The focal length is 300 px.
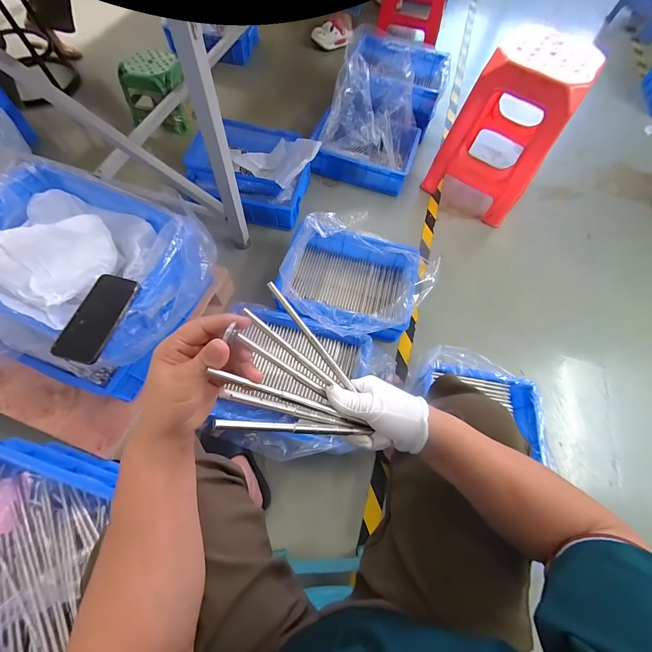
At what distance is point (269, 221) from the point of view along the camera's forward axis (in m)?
1.103

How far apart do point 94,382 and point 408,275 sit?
2.817 feet

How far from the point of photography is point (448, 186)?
135.9 cm

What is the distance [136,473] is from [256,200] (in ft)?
3.120

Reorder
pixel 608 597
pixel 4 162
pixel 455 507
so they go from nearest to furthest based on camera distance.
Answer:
pixel 608 597 → pixel 455 507 → pixel 4 162

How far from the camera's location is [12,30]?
117.8 centimetres

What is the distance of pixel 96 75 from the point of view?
159.0 cm

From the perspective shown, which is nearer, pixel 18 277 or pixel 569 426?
pixel 18 277

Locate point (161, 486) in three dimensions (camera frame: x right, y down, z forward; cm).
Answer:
(-15.1, 14.7, 27.8)

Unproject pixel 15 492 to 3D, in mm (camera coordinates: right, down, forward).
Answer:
(-549, 294, 536)

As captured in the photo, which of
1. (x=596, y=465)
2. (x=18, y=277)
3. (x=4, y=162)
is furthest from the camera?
(x=596, y=465)

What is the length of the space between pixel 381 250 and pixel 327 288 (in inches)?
8.45

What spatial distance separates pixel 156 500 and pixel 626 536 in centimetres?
42.8

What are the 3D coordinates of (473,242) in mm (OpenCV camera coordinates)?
(619, -349, 1276)

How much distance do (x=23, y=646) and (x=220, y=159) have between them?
97.8cm

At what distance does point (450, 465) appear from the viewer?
333 millimetres

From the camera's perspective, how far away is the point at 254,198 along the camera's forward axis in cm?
103.1

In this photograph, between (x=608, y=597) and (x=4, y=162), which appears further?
(x=4, y=162)

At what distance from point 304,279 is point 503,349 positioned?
2.231 feet

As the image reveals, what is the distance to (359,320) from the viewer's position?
858mm

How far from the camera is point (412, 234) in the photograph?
1210 millimetres

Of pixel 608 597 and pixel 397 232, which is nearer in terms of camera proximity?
pixel 608 597

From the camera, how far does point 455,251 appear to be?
3.742ft
